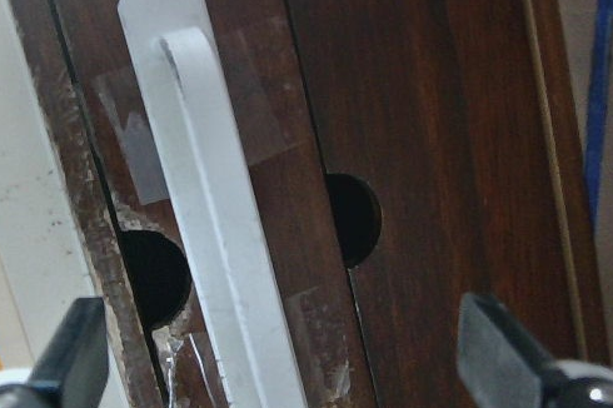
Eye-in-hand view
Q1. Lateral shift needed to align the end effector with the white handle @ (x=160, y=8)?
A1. 3.9 cm to the left

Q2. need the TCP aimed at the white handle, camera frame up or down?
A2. up

